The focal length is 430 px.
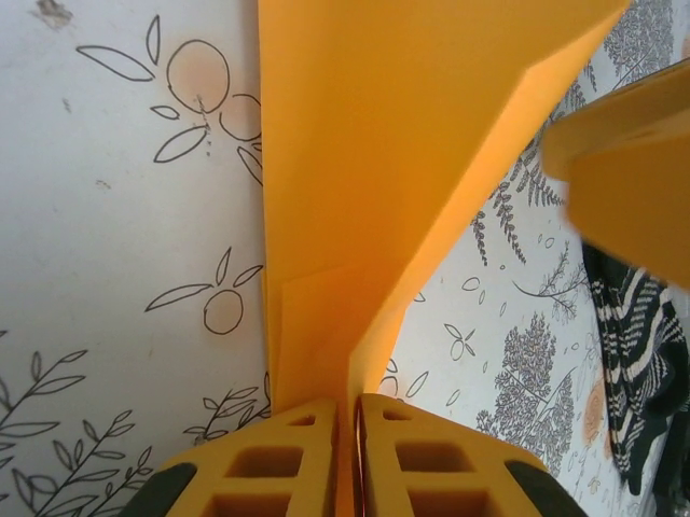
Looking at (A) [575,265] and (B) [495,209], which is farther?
(A) [575,265]

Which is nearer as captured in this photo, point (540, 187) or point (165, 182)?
point (165, 182)

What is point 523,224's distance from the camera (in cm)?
15.7

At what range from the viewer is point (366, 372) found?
9.5 cm

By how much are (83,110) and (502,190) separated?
12.6 cm

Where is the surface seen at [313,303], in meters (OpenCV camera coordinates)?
(-0.005, 0.009, 0.084)

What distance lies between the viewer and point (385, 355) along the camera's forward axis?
0.344ft

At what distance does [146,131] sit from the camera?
0.068 meters

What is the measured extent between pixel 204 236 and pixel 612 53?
0.234 metres

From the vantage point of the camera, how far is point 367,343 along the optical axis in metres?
0.089

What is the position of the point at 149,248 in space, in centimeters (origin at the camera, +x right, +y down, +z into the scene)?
(-3.2, -0.2, 7.0)

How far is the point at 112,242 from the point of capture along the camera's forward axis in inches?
2.60

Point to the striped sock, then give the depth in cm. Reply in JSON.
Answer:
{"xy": [643, 355], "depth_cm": 23.1}

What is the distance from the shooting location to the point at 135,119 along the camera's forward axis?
0.221 ft

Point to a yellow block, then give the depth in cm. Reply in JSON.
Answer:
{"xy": [630, 162], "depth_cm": 7.6}

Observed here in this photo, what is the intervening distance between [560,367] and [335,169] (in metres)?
0.159

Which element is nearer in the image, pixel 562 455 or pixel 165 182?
pixel 165 182

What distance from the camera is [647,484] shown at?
0.303 metres

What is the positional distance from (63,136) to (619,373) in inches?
10.52
